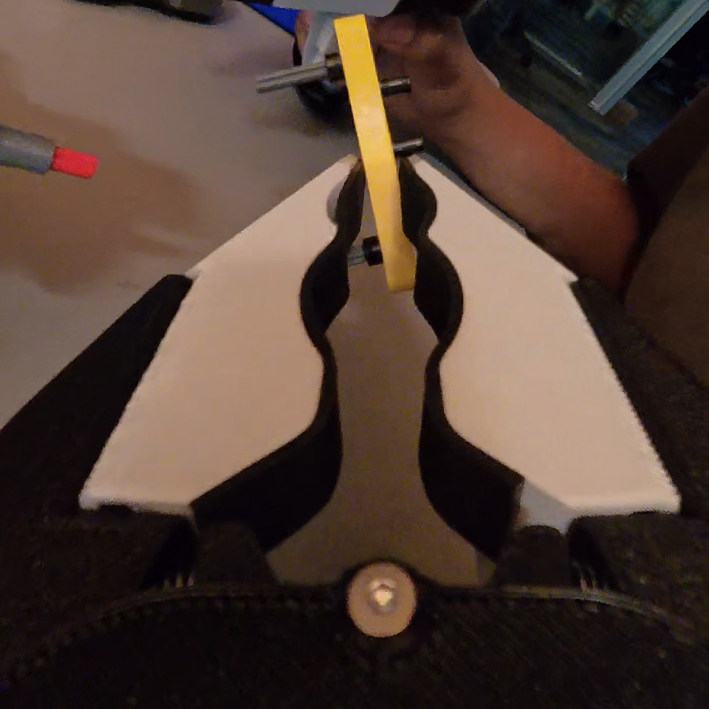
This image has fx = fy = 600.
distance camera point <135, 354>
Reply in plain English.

In camera coordinates, point <135, 354> has a depth of 8.5 cm.

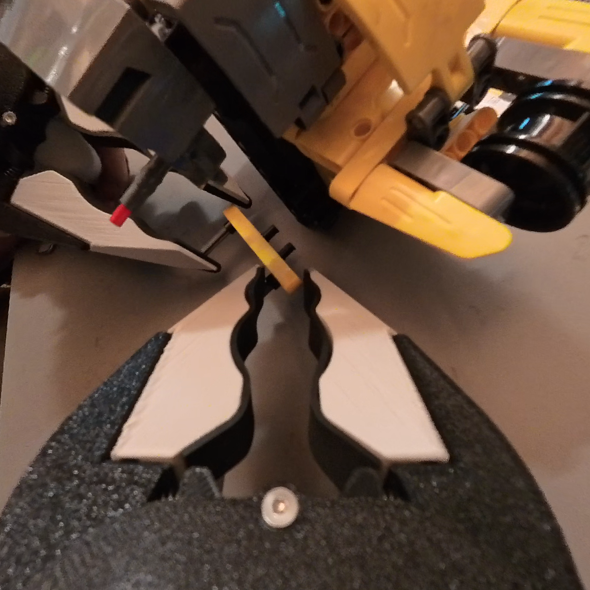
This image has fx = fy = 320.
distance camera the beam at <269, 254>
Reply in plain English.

In camera coordinates, the beam at <269, 254> has a depth of 14.9 cm.

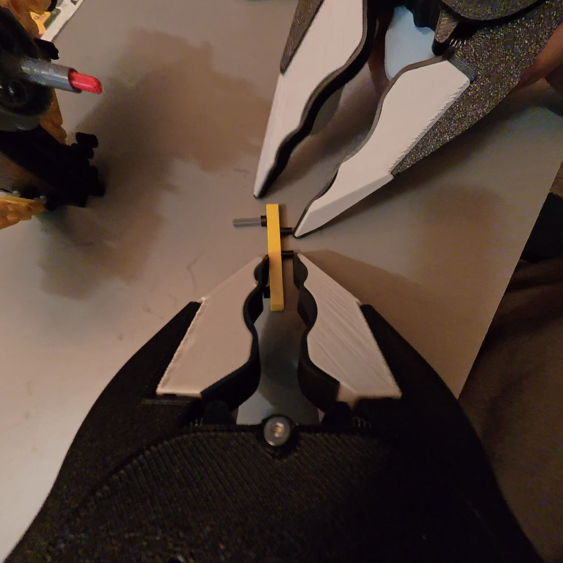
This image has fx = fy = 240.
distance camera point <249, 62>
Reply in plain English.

In camera coordinates, point <249, 62> has a depth of 19.0 cm.

